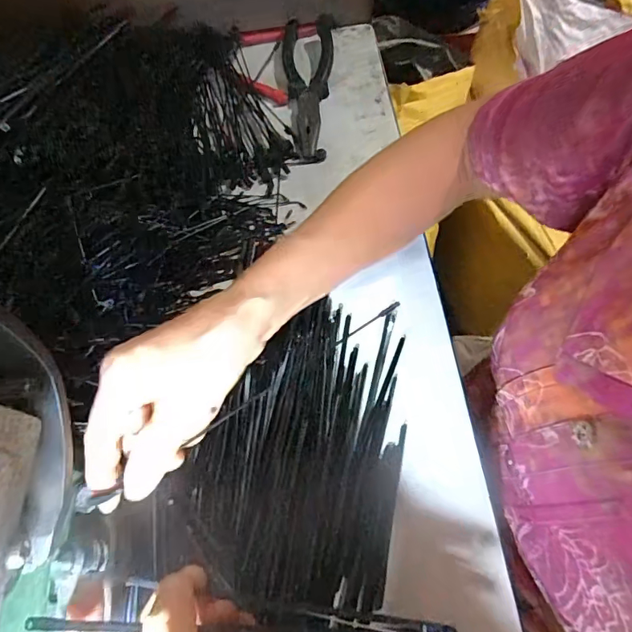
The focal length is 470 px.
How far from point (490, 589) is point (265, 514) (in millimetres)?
134

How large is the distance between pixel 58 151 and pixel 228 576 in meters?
0.33

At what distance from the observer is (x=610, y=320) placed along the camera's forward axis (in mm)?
206

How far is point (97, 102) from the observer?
41.8 centimetres

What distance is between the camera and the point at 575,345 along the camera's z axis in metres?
0.23

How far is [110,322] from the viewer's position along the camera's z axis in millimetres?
347

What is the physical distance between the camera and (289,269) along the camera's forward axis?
266 millimetres

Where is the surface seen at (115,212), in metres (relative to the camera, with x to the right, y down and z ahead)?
(-0.156, -0.082, 0.364)

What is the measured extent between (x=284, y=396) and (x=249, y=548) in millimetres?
92

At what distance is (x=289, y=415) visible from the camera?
1.089 feet

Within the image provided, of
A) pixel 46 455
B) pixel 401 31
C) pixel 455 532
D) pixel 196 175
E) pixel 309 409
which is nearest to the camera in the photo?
pixel 46 455

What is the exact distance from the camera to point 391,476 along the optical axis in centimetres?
30.7

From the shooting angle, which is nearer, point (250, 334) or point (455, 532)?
point (250, 334)

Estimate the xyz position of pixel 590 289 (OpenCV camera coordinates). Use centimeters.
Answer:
(13.2, -1.4, 22.3)

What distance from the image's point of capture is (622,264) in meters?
0.21

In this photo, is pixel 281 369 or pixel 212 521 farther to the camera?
pixel 281 369

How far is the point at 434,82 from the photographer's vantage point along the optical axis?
25.40 inches

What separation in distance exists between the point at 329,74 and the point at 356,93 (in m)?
0.04

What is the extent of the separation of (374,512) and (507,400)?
10.5cm

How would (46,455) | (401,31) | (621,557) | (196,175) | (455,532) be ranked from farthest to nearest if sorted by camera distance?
(401,31) > (196,175) > (455,532) > (46,455) > (621,557)

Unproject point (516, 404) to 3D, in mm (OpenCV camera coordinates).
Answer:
(115, 49, 274)

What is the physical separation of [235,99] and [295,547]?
39.3 cm
